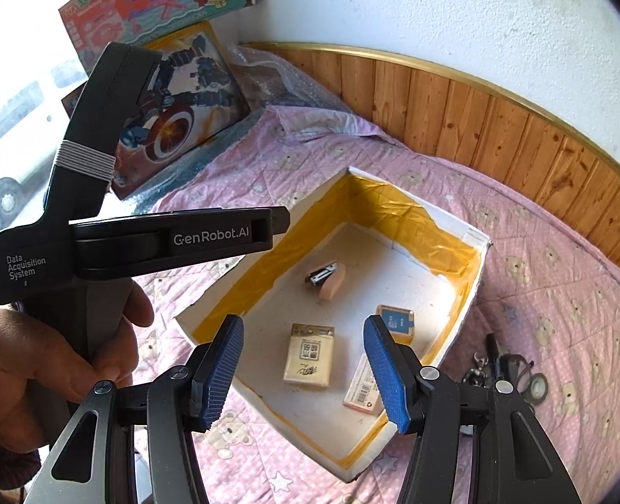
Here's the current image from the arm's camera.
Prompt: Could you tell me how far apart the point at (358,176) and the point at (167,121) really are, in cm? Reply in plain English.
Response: From the point at (358,176) to the point at (167,121) it is 51.7 cm.

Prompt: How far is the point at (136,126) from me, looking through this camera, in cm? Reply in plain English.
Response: In camera coordinates, the point at (136,126) has a depth of 50.4 cm.

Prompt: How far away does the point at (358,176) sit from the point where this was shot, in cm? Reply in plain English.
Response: The camera is separated from the point at (358,176) by 36.5 cm.

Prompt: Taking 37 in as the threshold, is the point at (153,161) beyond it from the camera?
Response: nope

